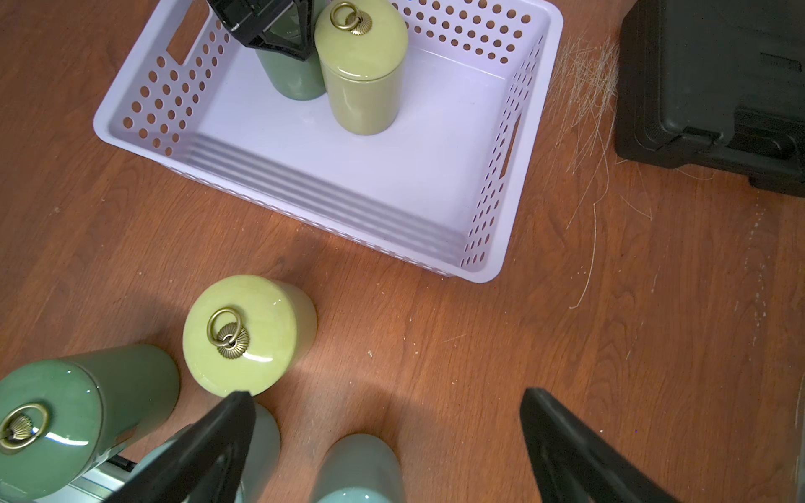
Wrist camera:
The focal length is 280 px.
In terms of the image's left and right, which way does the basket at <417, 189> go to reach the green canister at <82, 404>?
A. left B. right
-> A.
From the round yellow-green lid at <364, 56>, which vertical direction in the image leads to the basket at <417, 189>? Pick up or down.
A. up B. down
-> B.
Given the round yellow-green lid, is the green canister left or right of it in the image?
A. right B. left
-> B.
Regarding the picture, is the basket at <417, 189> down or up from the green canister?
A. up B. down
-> A.
